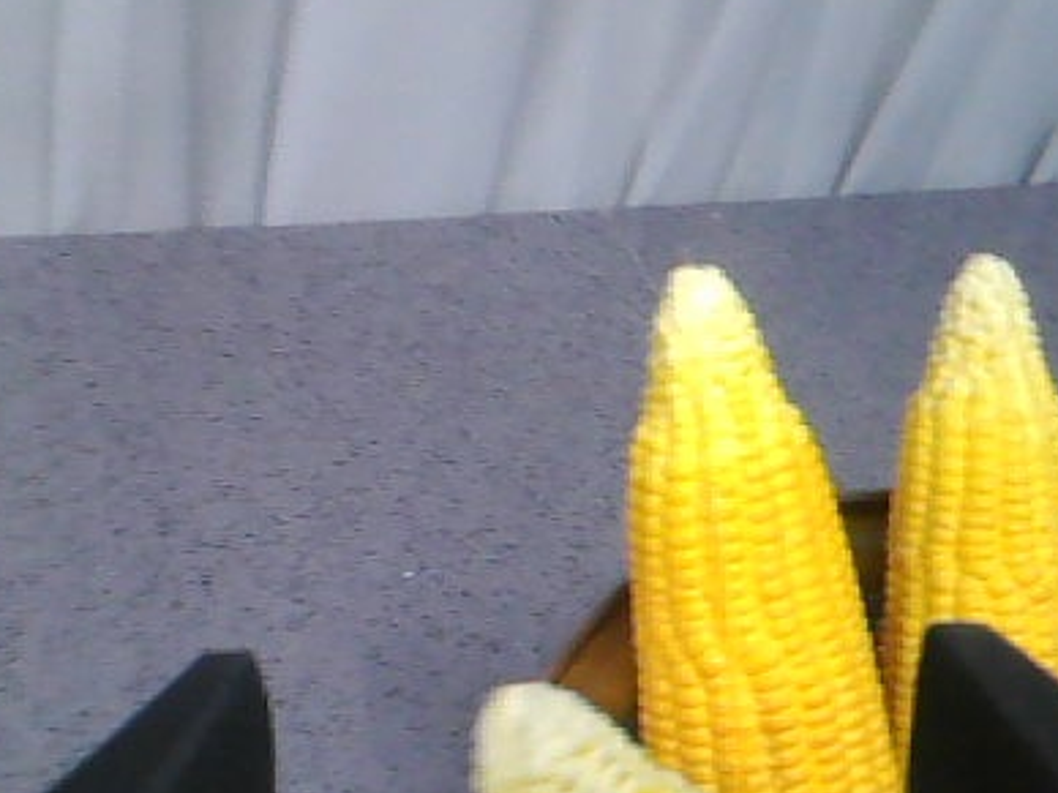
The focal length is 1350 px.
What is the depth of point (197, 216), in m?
0.577
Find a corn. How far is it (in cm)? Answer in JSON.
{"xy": [753, 636], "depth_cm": 25.7}
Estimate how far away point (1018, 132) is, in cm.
75.7
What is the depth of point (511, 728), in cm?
18.0
